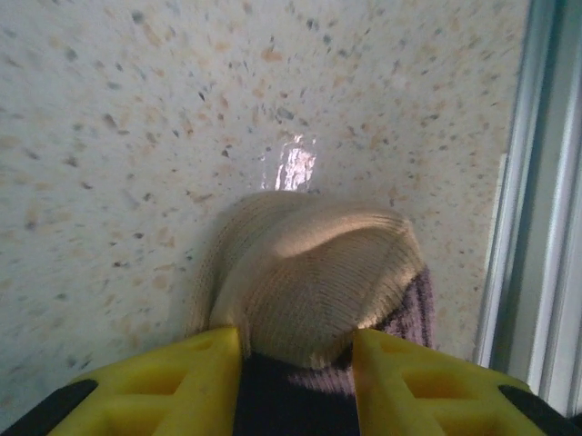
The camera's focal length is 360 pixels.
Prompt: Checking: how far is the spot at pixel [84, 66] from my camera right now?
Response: 3.2 in from the camera.

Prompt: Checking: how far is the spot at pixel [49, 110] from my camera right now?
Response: 3.1 in from the camera.

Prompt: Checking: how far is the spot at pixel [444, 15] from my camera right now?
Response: 5.0 in from the camera.

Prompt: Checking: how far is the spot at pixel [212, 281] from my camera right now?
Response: 3.8 in from the camera.

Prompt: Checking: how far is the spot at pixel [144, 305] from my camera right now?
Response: 3.5 in from the camera.

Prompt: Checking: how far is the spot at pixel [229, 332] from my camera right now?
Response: 3.3 in from the camera.

